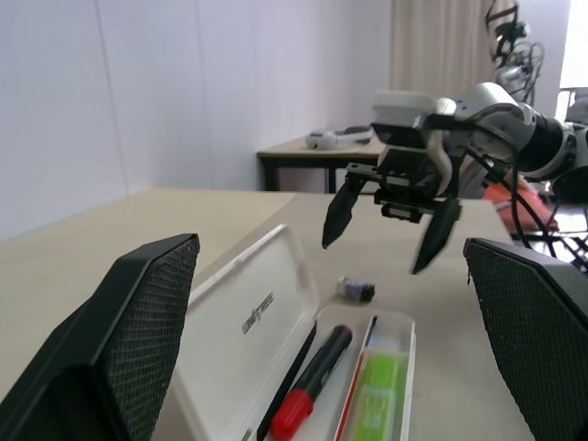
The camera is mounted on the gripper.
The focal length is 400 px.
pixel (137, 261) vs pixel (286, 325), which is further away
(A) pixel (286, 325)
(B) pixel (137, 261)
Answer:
A
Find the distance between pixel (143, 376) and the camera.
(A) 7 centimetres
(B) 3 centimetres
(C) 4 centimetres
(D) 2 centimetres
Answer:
A
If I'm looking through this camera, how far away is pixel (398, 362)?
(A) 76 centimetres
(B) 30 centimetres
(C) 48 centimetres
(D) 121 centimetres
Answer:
B
